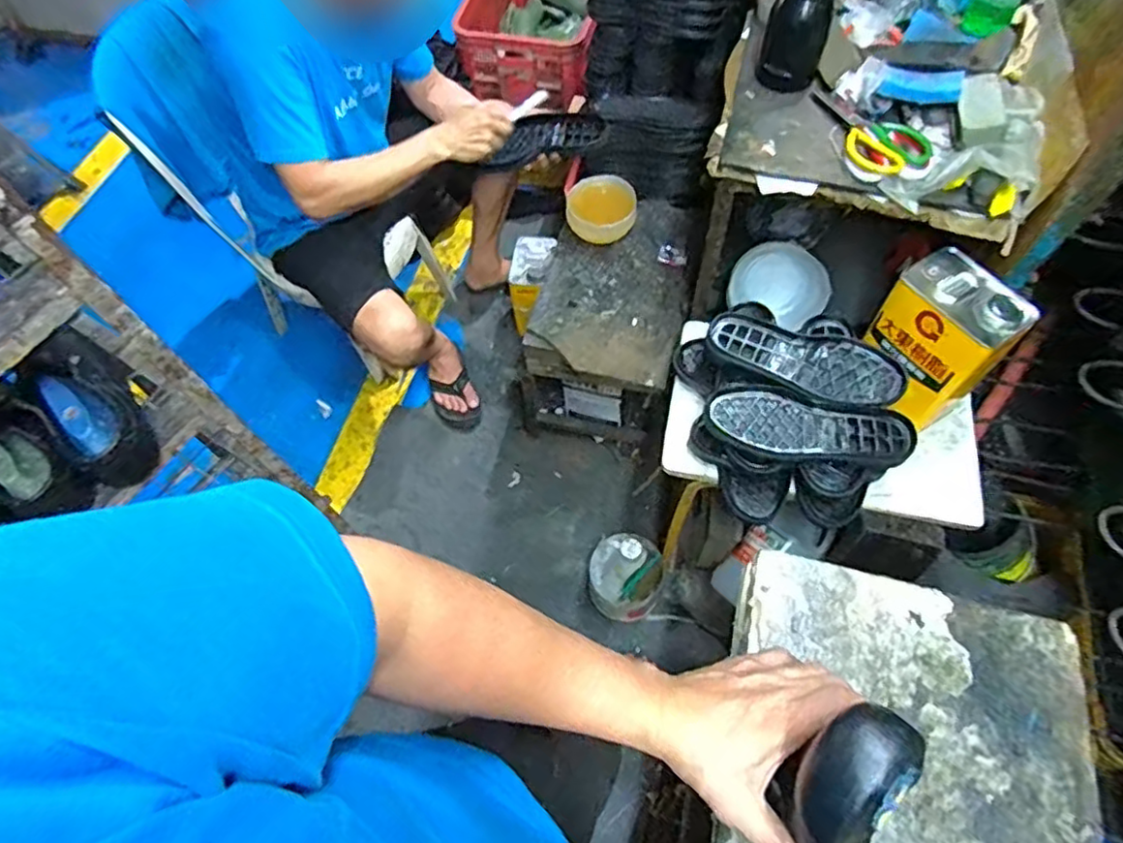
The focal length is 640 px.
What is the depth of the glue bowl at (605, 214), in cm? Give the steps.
Edges: (565, 210), (637, 210)
Physical size ≈ 15.7 cm
Size in pixels = 637 − 565 = 72 px
Distance = focal length × physical size / size in pixels = 640 × 15.7 / 72 = 139.6 cm
